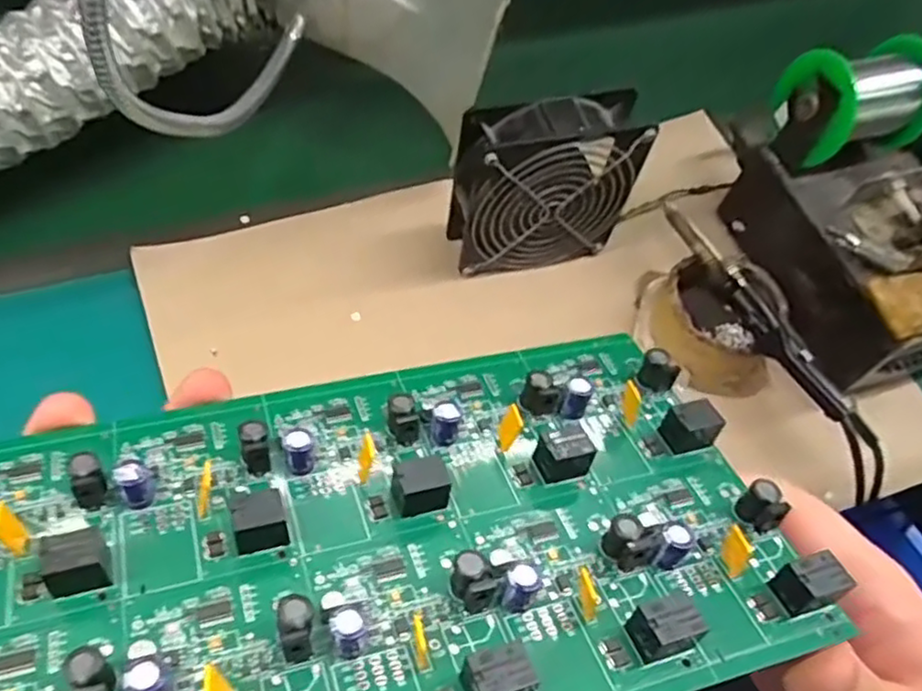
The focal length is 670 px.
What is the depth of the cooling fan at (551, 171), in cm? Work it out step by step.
Edge pixels: (453, 167), (642, 167)
Real size ≈ 13.3 cm
Size in the image = 642 − 453 = 189 px
Distance from the camera = focal length × real size / size in the image = 670 × 13.3 / 189 = 47.1 cm
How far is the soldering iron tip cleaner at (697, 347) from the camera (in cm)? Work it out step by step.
Edge pixels: (650, 277), (738, 397)
Real size ≈ 10.5 cm
Size in the image = √((738 − 650)² + (397 − 277)²) = 149 px
Distance from the camera = focal length × real size / size in the image = 670 × 10.5 / 149 = 47.2 cm
